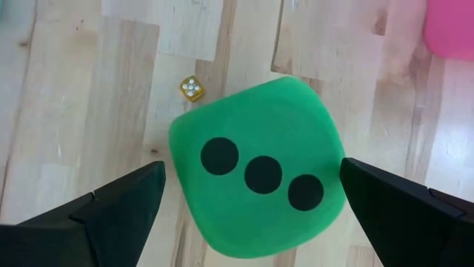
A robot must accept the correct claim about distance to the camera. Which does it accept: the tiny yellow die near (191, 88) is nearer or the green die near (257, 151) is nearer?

the green die is nearer

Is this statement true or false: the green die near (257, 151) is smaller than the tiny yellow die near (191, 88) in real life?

false

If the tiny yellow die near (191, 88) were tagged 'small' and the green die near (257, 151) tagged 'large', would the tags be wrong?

no

